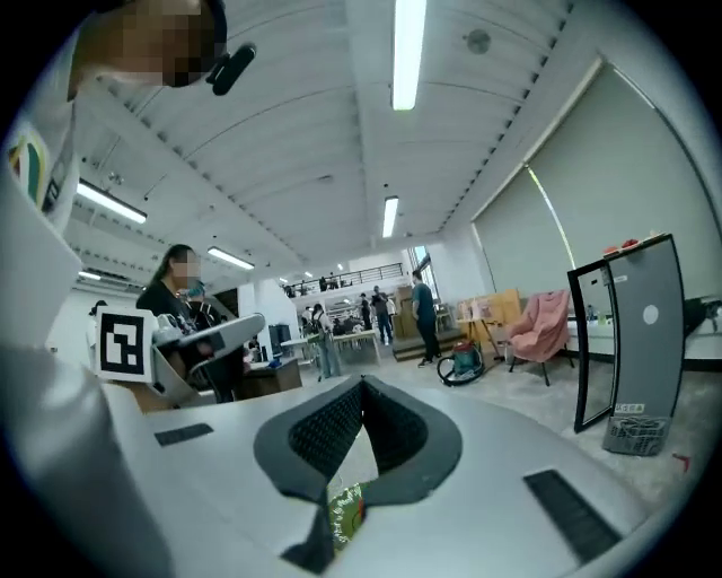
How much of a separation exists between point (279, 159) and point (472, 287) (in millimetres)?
4134

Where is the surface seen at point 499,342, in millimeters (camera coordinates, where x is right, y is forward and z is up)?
(2251, 2310, -847)

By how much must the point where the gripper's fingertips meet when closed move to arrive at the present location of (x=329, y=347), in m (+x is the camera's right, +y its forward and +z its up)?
(-0.641, 3.183, -1.066)

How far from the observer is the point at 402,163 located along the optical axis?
75.66 inches

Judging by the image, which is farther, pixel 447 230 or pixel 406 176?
pixel 447 230

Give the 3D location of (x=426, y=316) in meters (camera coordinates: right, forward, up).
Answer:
(1.139, 2.891, -0.450)

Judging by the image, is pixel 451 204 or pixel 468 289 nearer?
pixel 451 204

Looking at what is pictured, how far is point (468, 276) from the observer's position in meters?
3.484

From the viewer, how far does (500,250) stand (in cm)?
259.9

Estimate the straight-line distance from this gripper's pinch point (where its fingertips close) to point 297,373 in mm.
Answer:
1990

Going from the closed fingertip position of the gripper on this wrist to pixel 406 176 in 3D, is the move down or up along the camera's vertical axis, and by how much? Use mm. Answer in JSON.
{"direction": "up", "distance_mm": 1729}

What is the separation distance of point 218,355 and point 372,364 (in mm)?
3904

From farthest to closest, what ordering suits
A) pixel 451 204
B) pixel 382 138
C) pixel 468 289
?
pixel 468 289 → pixel 451 204 → pixel 382 138

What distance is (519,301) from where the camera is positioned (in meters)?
2.127

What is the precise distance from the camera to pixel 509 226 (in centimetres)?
223.3

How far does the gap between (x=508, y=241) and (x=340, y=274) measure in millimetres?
4679

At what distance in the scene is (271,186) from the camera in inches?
74.85

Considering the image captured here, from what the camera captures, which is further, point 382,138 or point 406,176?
point 406,176

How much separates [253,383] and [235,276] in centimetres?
435.7

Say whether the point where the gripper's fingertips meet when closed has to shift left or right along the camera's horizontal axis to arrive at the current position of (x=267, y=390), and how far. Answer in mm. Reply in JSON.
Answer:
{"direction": "left", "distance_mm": 871}

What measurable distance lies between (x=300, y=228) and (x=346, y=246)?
1446mm

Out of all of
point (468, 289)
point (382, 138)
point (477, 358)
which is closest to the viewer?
point (382, 138)

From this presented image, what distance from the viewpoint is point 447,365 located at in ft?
8.385

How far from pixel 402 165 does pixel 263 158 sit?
5.653ft

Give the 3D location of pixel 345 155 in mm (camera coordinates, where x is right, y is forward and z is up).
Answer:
(-197, 1702, 1607)

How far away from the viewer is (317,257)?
443.8 centimetres

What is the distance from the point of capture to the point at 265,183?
71.46 inches
